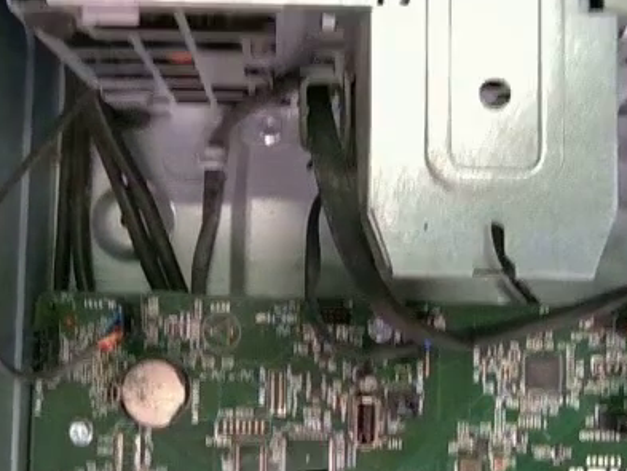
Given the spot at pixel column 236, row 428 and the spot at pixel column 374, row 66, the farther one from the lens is the spot at pixel column 236, row 428.
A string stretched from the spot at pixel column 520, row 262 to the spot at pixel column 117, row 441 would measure 5.5 inches.
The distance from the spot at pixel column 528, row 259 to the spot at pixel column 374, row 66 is 1.9 inches.
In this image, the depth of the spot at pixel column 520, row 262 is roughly 4.9 inches.
